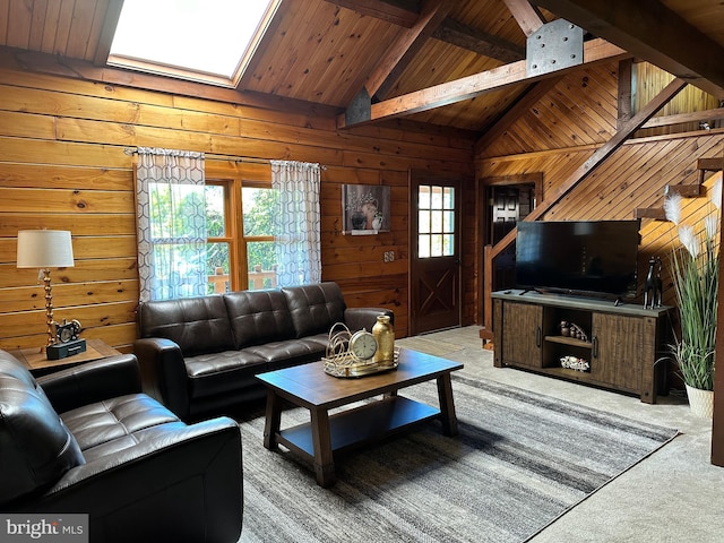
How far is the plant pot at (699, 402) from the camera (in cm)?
358.8
